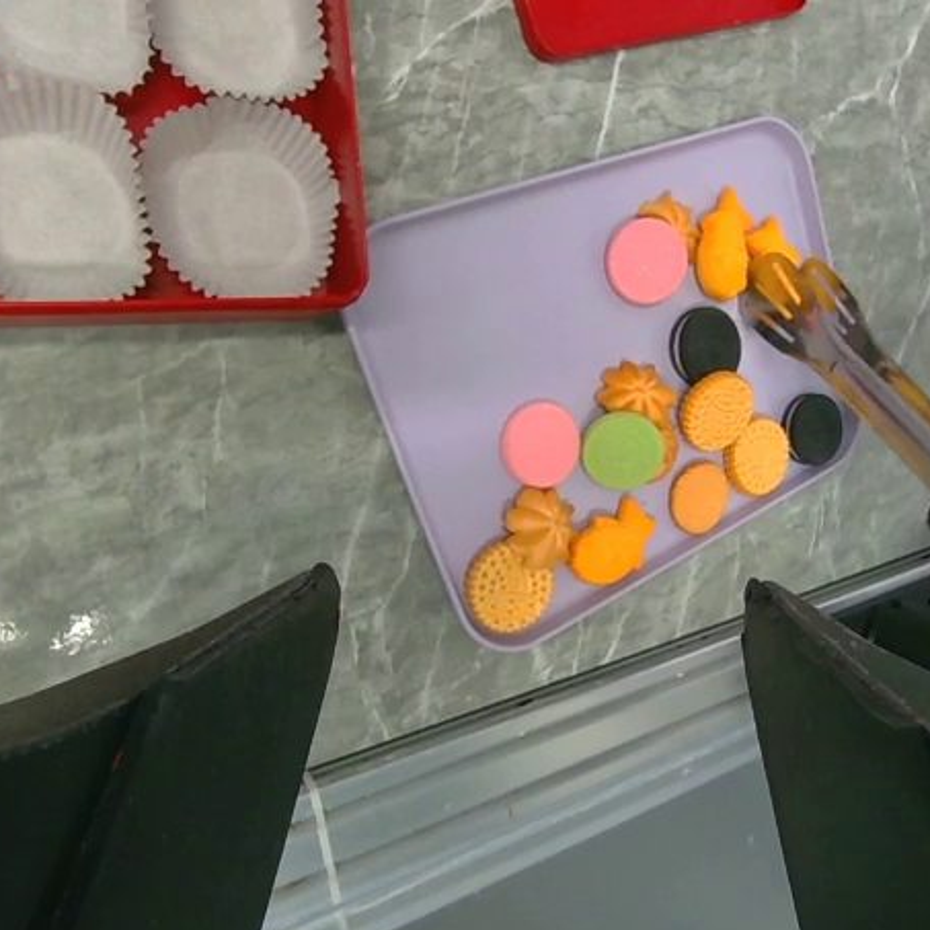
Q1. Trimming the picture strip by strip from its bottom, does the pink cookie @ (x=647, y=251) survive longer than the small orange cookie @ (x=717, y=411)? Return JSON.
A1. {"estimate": "yes"}

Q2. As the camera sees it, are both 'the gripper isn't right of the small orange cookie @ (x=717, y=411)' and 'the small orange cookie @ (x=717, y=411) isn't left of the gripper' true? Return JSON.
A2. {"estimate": "yes"}

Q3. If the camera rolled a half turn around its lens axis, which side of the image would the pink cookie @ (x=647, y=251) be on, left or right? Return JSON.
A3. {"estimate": "left"}

